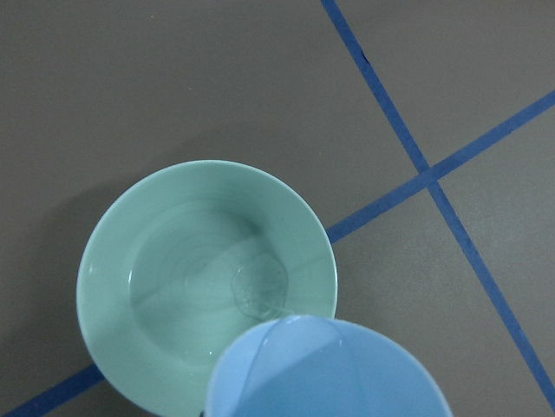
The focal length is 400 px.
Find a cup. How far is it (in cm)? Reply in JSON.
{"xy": [322, 369], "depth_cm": 17.5}
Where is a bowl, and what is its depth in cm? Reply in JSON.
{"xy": [156, 252], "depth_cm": 22.1}
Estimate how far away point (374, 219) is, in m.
0.261
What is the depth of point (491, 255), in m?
0.277
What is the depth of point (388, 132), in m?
0.274
